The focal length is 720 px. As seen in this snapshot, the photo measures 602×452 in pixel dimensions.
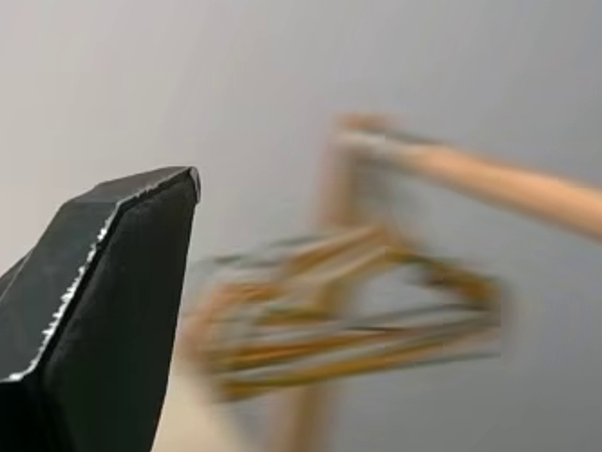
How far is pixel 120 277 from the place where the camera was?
7.4 cm

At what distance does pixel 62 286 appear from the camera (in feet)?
0.224

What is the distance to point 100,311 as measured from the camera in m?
0.070

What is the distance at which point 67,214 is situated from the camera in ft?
0.258

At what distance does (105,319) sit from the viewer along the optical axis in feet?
0.233

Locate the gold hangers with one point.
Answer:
(342, 311)

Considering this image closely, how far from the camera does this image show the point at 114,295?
0.239ft
